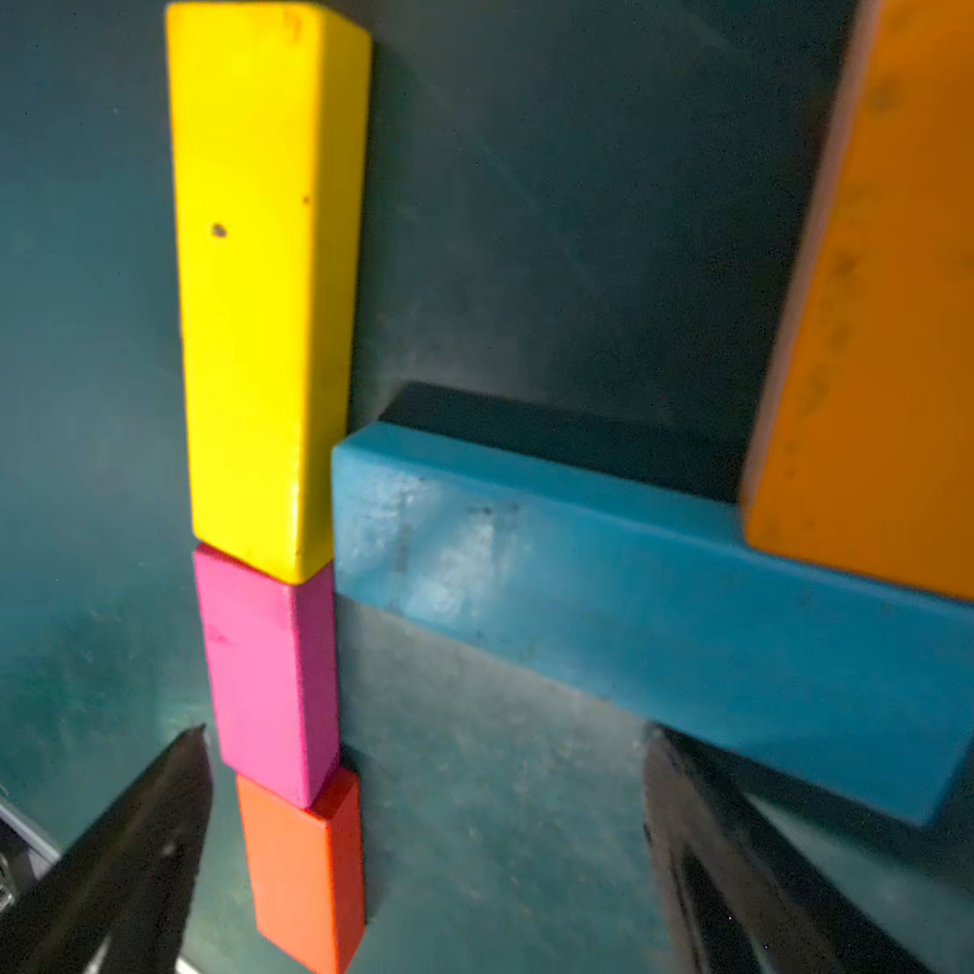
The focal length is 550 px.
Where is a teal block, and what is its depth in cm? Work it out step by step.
Pixel: (595, 576)
Edge pixels: (616, 703), (699, 497)
Size in the image = sqrt((699 - 616)^2 + (703 - 497)^2) = 222 px
True size: about 3.2 cm
Depth = focal length * true size / size in the image = 550 * 3.2 / 222 = 7.9 cm
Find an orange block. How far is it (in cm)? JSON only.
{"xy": [303, 846], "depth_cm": 13.9}
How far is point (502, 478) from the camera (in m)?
0.08
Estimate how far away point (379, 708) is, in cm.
13.1
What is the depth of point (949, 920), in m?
0.09
